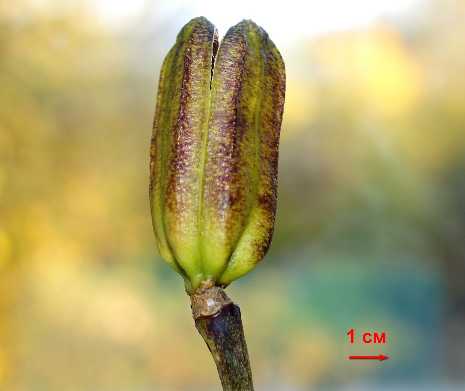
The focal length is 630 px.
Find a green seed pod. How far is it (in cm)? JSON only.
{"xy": [217, 152], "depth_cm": 15.5}
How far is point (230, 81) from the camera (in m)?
0.159
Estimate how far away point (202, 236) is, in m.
0.154
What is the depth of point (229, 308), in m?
0.155
